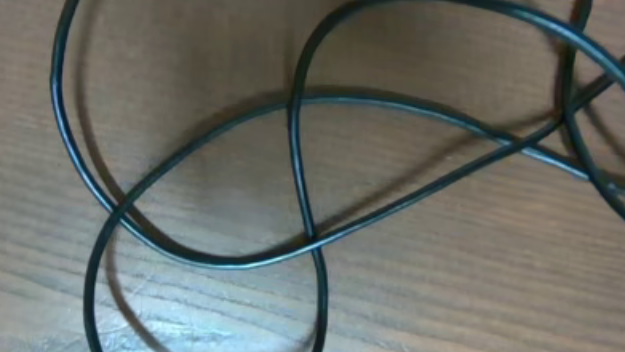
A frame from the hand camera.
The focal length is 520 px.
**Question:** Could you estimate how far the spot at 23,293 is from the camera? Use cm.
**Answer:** 21.8 cm

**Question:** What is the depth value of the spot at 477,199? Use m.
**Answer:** 0.247 m

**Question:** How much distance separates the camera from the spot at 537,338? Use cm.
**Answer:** 25.0 cm

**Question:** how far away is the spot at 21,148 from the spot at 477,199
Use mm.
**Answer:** 207 mm

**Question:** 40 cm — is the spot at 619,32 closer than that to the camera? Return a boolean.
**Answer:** true

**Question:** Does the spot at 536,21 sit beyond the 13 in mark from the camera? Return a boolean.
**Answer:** false

